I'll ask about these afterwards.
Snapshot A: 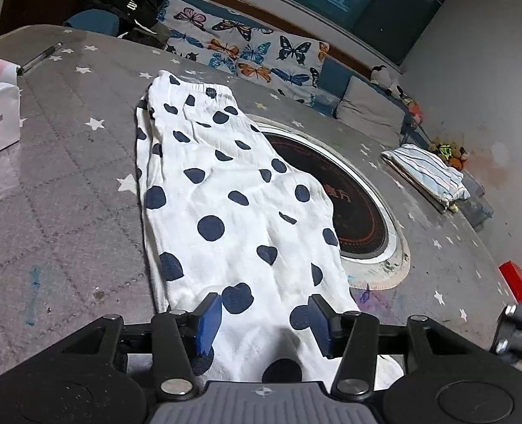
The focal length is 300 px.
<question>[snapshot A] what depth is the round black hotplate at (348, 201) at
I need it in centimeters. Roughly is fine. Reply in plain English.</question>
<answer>From where the picture was taken, the round black hotplate at (348, 201) is about 41 centimetres away.</answer>
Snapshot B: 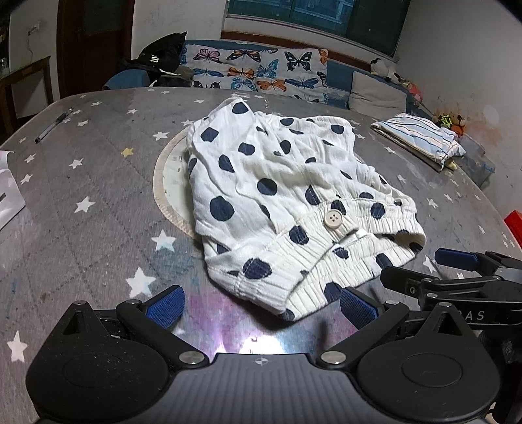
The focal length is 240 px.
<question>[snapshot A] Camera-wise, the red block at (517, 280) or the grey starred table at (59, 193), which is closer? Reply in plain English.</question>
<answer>Comparing the red block at (517, 280) and the grey starred table at (59, 193), the smaller distance from the camera belongs to the grey starred table.</answer>
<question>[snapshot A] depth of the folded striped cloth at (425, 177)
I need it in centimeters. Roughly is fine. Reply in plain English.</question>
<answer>The z-distance from the camera to the folded striped cloth at (425, 177) is 63 centimetres.</answer>
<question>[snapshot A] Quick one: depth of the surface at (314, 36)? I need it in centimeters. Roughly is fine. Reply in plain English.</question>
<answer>Along the camera's viewing axis, the surface at (314, 36) is 227 centimetres out.</answer>
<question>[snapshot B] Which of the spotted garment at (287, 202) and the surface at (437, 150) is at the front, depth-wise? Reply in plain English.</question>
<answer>Out of the spotted garment at (287, 202) and the surface at (437, 150), closest to the camera is the spotted garment at (287, 202).</answer>
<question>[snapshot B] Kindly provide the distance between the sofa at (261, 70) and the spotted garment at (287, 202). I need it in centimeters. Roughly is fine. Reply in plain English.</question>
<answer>The Euclidean distance from the sofa at (261, 70) to the spotted garment at (287, 202) measures 176 centimetres.</answer>
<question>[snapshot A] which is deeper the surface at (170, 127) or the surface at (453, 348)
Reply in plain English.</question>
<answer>Checking the surface at (170, 127) against the surface at (453, 348), the farther from the camera turns out to be the surface at (170, 127).</answer>
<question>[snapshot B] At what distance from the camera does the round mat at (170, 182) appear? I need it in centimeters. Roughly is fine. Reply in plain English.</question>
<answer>Measured from the camera, the round mat at (170, 182) is 24 centimetres away.</answer>
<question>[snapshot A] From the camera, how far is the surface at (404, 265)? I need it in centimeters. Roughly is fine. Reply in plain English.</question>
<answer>From where the picture was taken, the surface at (404, 265) is about 35 centimetres away.</answer>
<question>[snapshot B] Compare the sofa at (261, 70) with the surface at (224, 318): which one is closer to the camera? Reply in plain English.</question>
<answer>Of the sofa at (261, 70) and the surface at (224, 318), the lower depth value goes to the surface at (224, 318).</answer>
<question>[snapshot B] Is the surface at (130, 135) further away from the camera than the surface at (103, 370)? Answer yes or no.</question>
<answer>Yes.</answer>
